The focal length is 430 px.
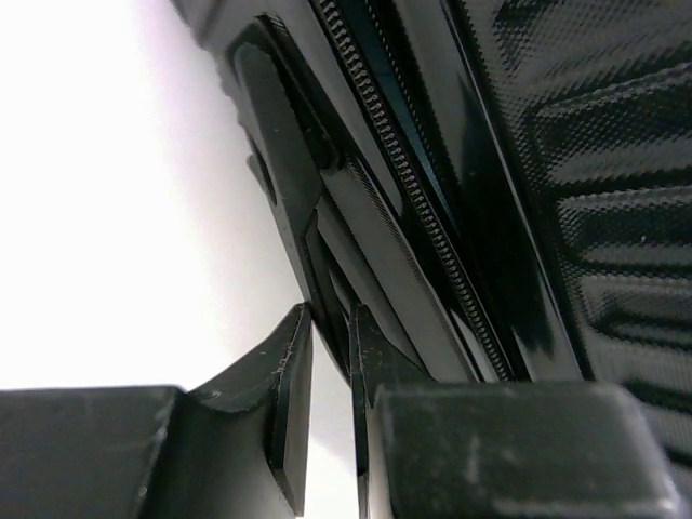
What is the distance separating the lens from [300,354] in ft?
0.337

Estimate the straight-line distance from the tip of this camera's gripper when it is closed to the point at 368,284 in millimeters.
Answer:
26

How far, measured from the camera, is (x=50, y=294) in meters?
0.150

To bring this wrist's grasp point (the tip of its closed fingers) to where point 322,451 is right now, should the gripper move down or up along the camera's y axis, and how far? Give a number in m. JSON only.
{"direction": "down", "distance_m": 0.077}

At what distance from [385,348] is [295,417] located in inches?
1.00

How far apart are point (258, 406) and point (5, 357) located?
13.4 cm

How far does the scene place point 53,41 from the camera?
0.484ft

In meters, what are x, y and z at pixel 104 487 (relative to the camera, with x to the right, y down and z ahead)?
(-0.018, 0.016, 0.030)

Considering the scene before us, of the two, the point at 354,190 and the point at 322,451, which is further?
the point at 322,451

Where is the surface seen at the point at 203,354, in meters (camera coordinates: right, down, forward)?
(-0.062, 0.040, 0.179)

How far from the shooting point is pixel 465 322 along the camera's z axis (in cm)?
14.6

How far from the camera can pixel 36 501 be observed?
2.9cm

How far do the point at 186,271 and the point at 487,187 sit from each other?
0.400 feet

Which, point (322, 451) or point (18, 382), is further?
point (322, 451)

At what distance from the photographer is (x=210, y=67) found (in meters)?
0.176

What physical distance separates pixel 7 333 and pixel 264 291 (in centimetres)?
9.3

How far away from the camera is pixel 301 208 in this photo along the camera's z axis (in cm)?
14.0

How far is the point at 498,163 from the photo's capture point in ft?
0.373

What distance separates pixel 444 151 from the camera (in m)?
0.124

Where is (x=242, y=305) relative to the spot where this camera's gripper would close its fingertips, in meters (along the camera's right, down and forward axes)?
(-0.041, 0.002, 0.038)

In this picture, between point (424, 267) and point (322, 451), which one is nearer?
point (424, 267)

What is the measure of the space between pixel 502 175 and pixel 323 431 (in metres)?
0.155

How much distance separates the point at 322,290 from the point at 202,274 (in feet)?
0.210

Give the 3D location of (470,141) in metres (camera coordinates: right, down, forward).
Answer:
(0.033, -0.033, 0.116)

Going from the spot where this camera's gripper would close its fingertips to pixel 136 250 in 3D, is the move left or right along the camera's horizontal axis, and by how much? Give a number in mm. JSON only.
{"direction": "left", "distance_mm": 76}
